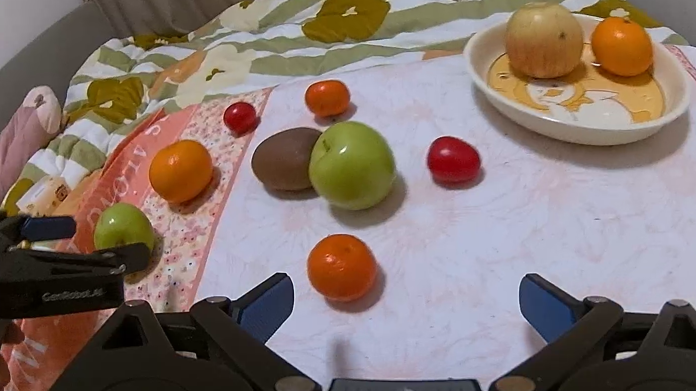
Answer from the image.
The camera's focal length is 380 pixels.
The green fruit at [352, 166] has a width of 5.5 centimeters.
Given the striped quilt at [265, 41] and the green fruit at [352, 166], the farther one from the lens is the striped quilt.
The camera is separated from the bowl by 26.9 centimeters.
